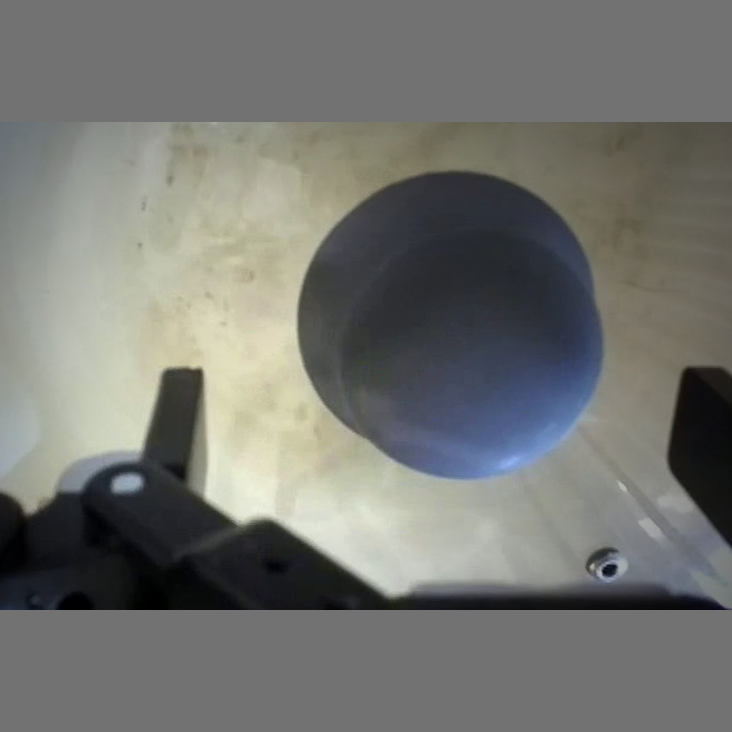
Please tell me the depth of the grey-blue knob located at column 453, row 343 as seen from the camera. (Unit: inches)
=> 6.6
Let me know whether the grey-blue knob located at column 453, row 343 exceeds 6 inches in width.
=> no
